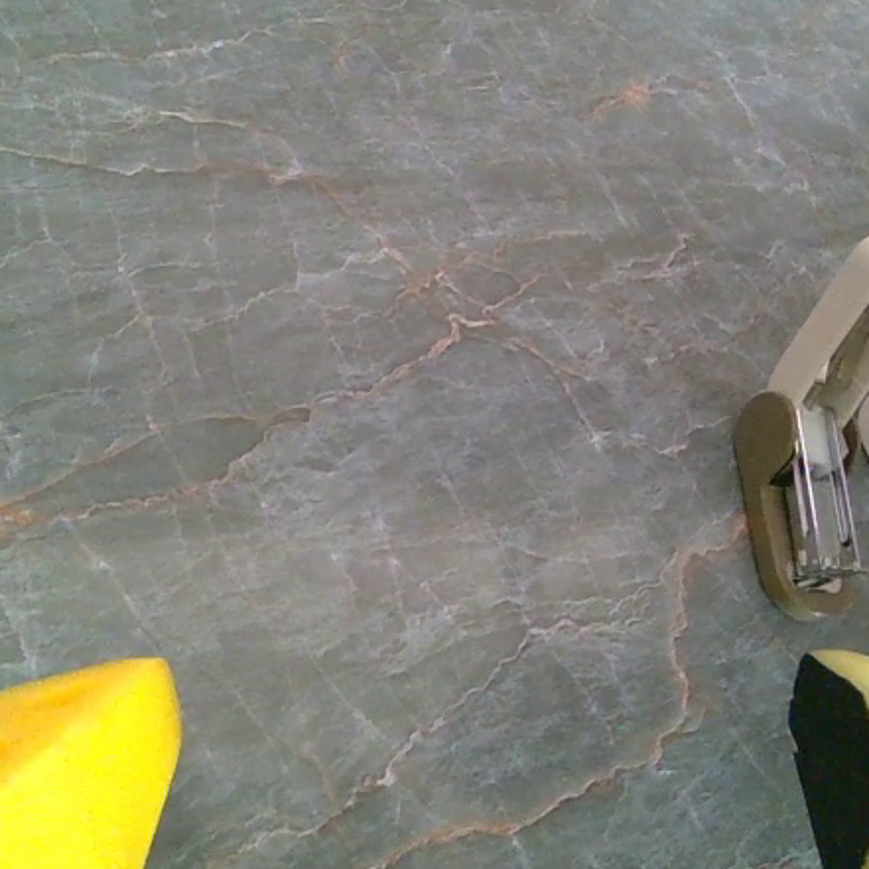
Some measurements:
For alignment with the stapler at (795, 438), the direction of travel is right.
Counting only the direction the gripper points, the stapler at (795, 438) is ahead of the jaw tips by 13.1 centimeters.
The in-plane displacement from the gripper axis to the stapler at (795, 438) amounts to 9.0 centimeters to the right and 3.3 centimeters down.
